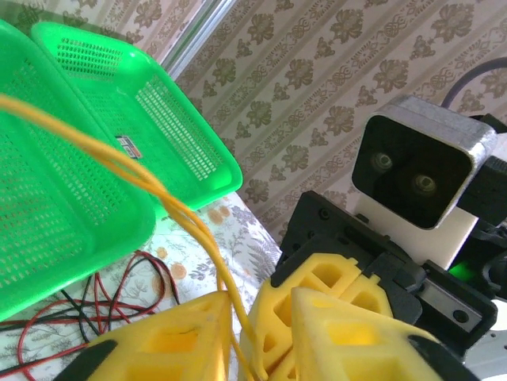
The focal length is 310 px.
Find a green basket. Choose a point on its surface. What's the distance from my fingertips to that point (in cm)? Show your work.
Where the fingertips would meet: at (262, 304), depth ≈ 9.4 cm
Green basket: at (135, 101), depth ≈ 67.2 cm
Forward = object depth - fingertip depth = 67.2 - 9.4 = 57.8 cm
Right of the fingertips ≈ -26.7 cm
Down from the fingertips ≈ -23.1 cm
Total distance = √(forward² + right² + down²) = √(57.8² + (-26.7)² + (-23.1)²) = 67.7 cm
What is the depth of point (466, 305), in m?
0.136
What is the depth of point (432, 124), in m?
0.109
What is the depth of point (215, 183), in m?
0.639
